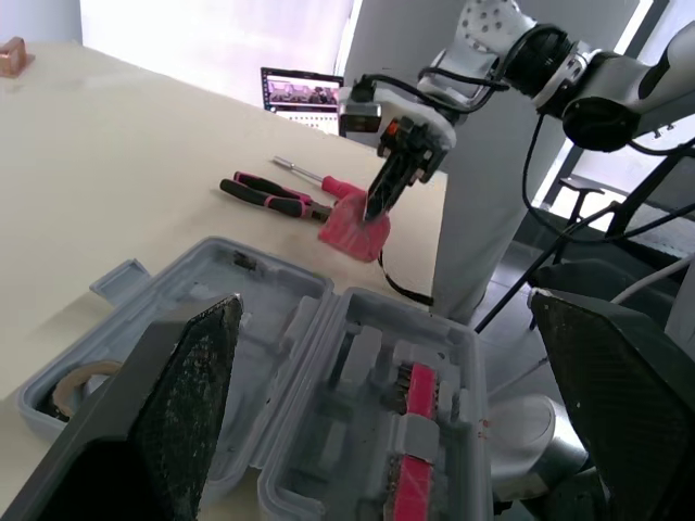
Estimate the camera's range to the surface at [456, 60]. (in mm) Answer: 379 mm
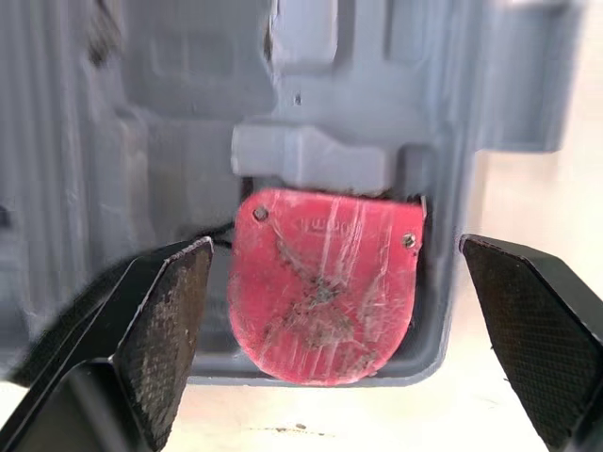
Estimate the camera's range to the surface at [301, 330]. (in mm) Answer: 106 mm
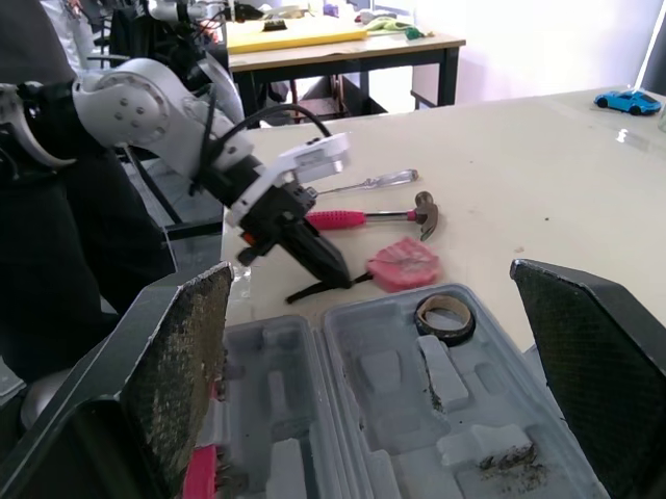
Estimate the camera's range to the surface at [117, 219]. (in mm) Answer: 810 mm
